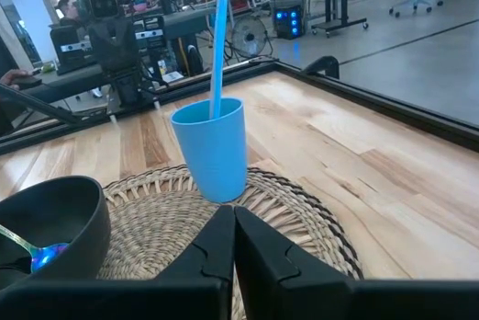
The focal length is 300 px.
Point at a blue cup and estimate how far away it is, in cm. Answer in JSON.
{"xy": [211, 138], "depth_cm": 29.3}
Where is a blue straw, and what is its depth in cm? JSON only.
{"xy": [221, 44], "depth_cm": 21.6}
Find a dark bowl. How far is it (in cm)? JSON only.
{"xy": [56, 212], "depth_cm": 32.6}
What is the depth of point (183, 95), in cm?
74.6
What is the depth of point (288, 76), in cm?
69.2
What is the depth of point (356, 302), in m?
0.035
